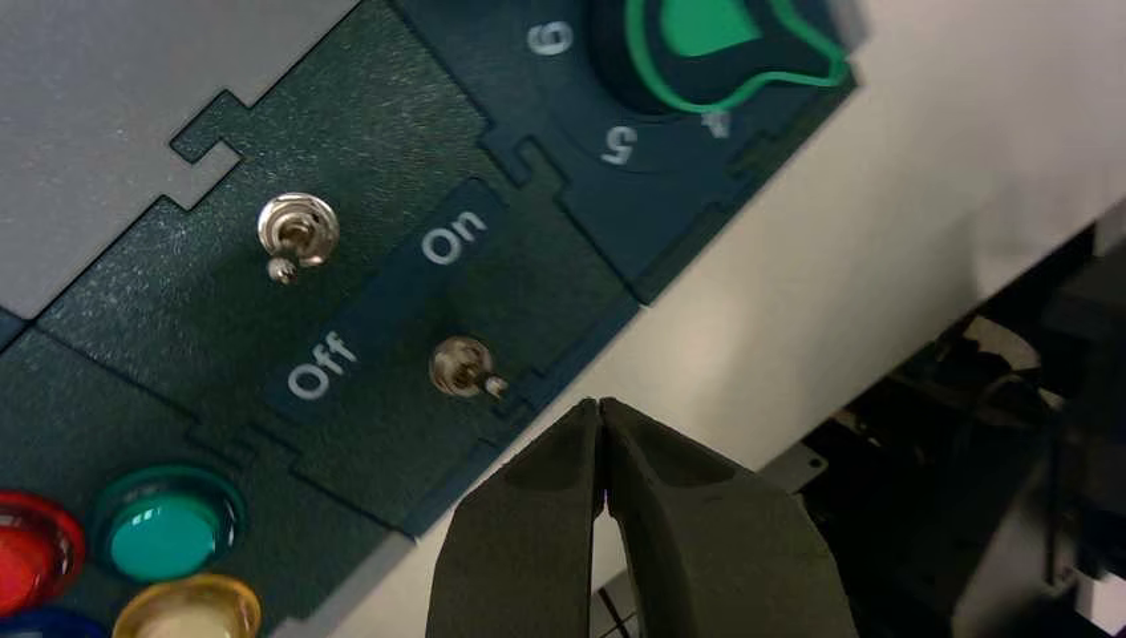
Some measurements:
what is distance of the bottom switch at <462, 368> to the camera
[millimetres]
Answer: Roughly 157 millimetres.
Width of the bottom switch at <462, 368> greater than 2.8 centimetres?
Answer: no
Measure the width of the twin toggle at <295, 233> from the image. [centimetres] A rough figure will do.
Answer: I'd put it at 2 centimetres.
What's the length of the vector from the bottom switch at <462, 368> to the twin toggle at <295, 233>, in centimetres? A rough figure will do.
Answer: Just about 5 centimetres.
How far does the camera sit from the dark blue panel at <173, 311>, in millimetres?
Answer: Approximately 127 millimetres.
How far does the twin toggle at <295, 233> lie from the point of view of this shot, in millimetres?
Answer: Approximately 132 millimetres.
